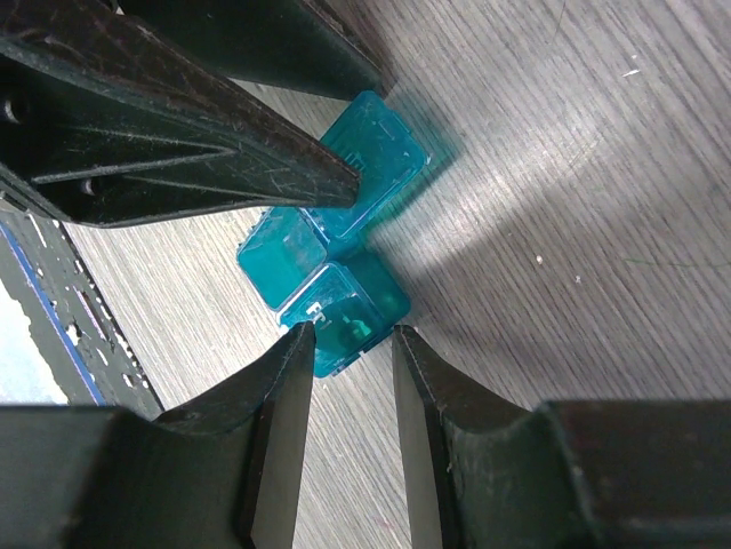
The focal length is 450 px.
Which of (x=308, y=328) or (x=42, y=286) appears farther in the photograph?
(x=42, y=286)

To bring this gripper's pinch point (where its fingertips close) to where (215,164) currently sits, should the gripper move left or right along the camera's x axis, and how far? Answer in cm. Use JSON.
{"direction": "left", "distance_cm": 3.4}

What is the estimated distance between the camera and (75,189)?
0.382ft

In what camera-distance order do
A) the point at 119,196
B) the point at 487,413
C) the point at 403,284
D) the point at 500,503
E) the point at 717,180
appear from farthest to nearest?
the point at 403,284, the point at 119,196, the point at 717,180, the point at 487,413, the point at 500,503

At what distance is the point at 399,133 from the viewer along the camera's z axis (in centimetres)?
12.4

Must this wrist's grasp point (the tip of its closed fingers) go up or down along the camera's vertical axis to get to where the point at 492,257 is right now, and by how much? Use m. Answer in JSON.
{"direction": "up", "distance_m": 0.024}

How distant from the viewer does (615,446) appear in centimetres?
3.2

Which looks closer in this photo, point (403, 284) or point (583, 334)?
point (583, 334)

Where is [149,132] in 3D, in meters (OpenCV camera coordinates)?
(-0.048, -0.034, 0.103)

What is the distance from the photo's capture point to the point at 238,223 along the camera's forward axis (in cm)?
19.0

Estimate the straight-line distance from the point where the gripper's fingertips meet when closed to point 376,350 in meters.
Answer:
0.02

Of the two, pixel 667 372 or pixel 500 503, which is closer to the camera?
pixel 500 503

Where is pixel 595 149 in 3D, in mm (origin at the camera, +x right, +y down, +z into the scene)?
(61, -34, 115)

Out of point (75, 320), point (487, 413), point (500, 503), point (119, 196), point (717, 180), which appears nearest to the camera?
point (500, 503)

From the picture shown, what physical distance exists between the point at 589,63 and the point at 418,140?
1.95 inches

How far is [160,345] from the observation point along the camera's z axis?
246mm

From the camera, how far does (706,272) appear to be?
0.360ft

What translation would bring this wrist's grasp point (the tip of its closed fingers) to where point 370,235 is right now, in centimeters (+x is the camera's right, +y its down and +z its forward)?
(0.6, -3.3, 0.8)

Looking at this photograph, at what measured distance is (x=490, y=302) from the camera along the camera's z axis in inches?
5.54

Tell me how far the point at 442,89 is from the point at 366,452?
140mm

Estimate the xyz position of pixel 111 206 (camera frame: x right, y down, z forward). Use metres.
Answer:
(-0.069, -0.020, 0.124)

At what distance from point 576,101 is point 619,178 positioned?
0.075 feet

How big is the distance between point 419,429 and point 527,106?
92mm

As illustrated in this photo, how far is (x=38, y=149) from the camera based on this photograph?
102mm

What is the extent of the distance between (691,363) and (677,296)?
0.060 feet

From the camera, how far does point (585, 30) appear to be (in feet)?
0.36

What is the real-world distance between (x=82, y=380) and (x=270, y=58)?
0.882 feet
